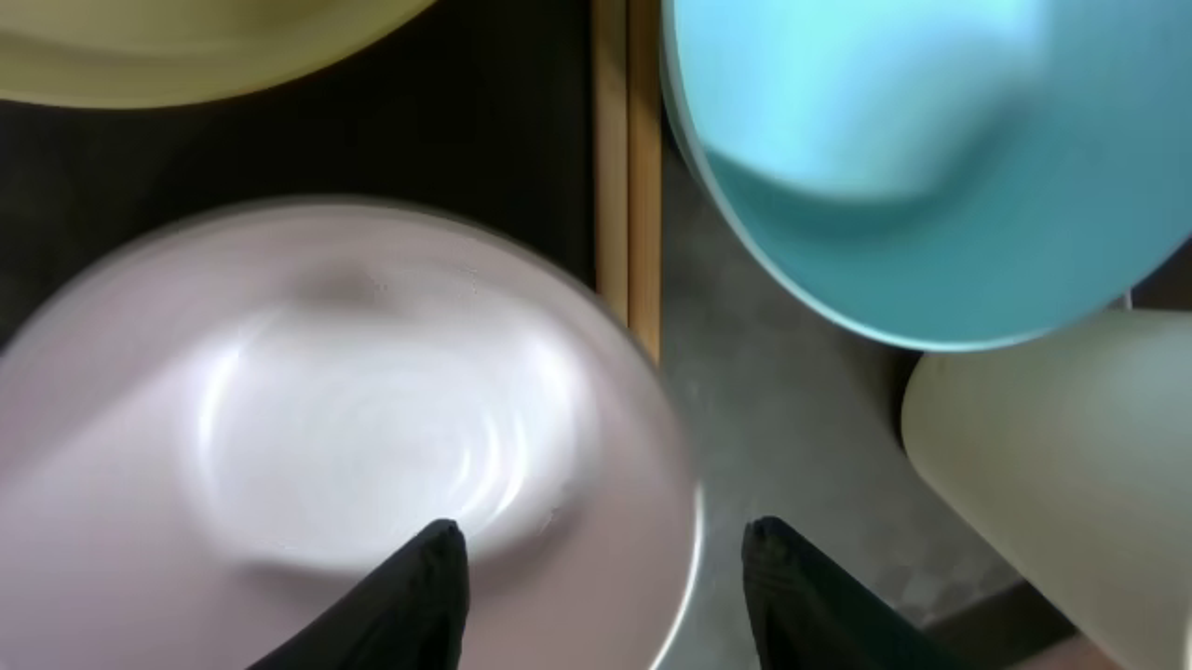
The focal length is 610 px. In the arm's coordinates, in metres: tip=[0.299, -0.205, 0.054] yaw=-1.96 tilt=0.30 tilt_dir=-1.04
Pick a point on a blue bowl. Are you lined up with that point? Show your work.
Blue bowl: pixel (954, 248)
Going straight down, the gripper lands at: (557, 431)
Offset right in the image ≈ 0.084 m
Offset up in the image ≈ 0.044 m
Image right, in the arm's axes = (cos(yaw), sin(yaw)) = (cos(-1.96), sin(-1.96)) = (-0.379, -0.925)
Image up, in the arm's axes = (-sin(yaw), cos(yaw)) = (0.925, -0.379)
Move = offset right · image right + offset up · image up = 0.084 · (-0.379, -0.925) + 0.044 · (0.925, -0.379) = (0.009, -0.094) m
Target = tip + move = (0.299, -0.205) + (0.009, -0.094) = (0.308, -0.299) m
Distance to move = √(0.009² + (-0.094)²) = 0.094 m
Lined up (within 0.02 m)? 0.094 ≥ 0.02, so no
